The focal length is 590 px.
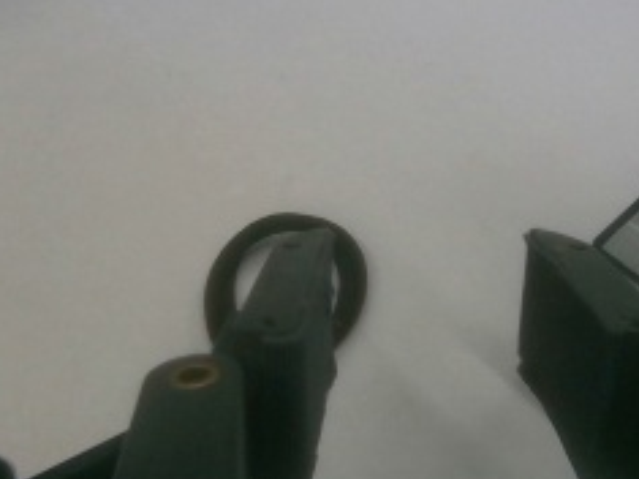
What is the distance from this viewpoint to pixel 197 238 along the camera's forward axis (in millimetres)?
179

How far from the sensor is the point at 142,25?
245 mm

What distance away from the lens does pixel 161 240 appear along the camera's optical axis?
18.0 centimetres

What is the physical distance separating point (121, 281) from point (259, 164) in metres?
0.06

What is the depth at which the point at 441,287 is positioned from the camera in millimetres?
161

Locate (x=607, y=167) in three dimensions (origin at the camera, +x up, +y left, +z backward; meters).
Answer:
(0.023, -0.092, -0.180)

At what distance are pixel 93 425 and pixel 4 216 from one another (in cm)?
7.9

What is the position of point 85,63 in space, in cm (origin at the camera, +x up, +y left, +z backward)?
(6.7, 8.8, -23.3)

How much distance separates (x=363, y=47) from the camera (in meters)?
0.23

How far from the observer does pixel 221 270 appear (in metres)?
0.17

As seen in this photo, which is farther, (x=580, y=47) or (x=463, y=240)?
(x=580, y=47)

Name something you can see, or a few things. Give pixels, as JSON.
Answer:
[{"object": "ring", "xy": [352, 278]}]

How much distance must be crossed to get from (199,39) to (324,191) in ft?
0.31

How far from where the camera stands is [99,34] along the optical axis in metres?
0.24

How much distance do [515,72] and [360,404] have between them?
0.443 feet

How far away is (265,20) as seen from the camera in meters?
0.24

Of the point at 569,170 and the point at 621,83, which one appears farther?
the point at 621,83
